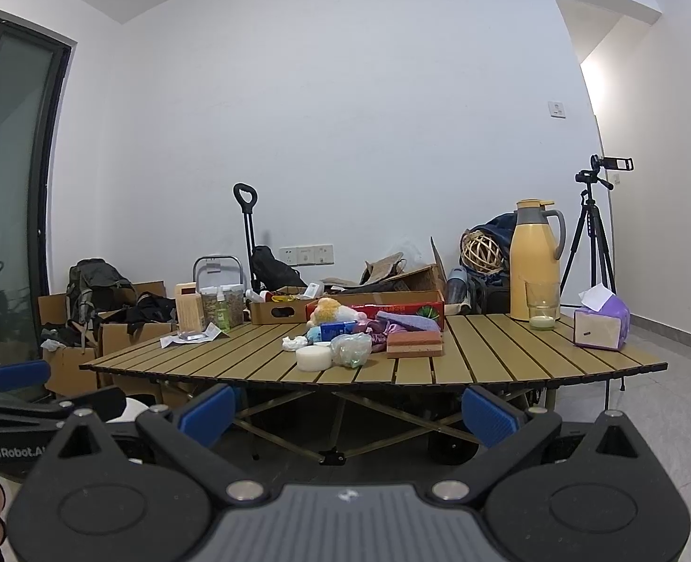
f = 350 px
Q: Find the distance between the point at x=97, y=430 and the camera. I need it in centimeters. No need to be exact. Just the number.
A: 6
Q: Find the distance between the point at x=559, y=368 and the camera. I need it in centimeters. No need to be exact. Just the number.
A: 46
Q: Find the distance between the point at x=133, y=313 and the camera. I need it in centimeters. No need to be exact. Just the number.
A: 118
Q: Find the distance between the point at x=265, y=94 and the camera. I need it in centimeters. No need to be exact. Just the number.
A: 162
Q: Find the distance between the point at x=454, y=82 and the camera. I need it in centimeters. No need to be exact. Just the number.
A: 145
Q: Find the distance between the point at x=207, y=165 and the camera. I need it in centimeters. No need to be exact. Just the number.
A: 170
